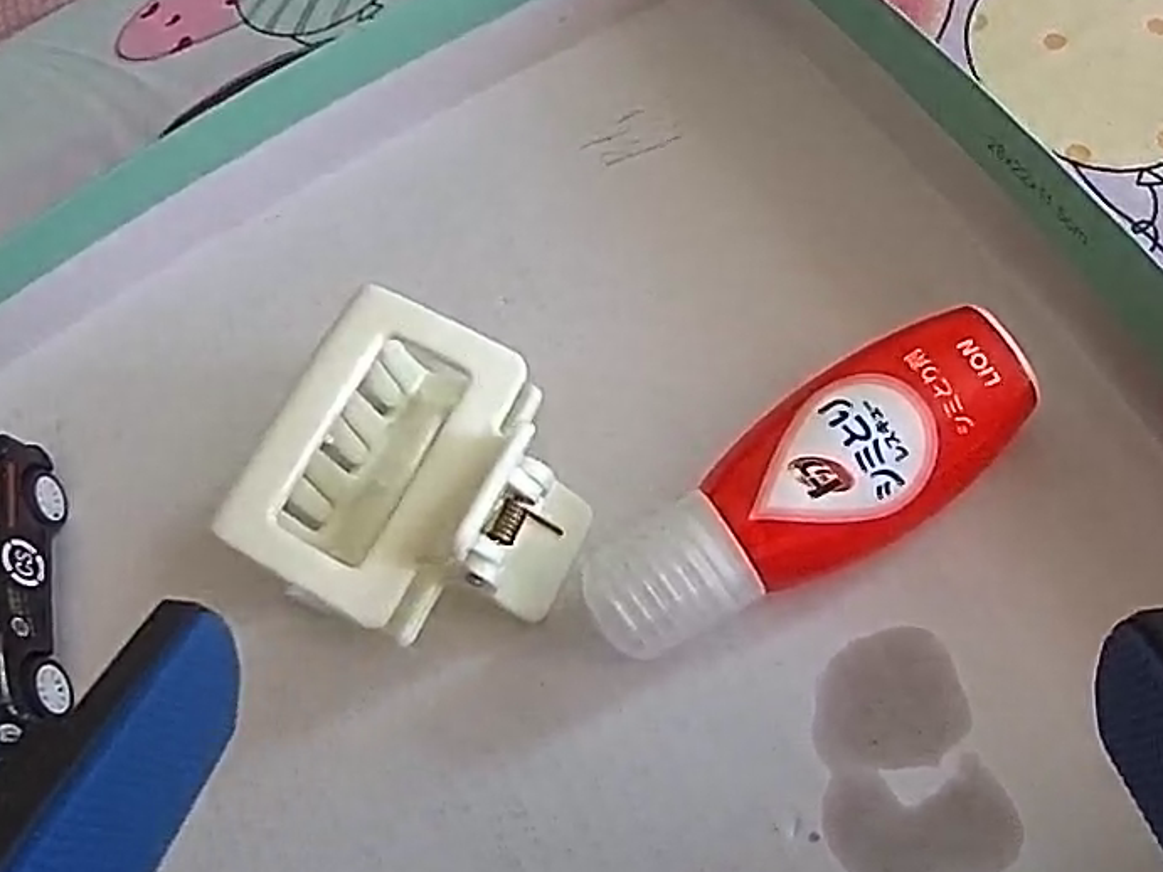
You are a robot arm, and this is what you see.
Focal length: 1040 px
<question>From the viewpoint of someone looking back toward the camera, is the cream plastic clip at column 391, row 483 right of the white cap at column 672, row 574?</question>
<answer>Yes</answer>
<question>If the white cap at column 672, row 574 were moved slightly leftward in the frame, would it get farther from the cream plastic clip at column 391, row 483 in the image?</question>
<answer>No</answer>
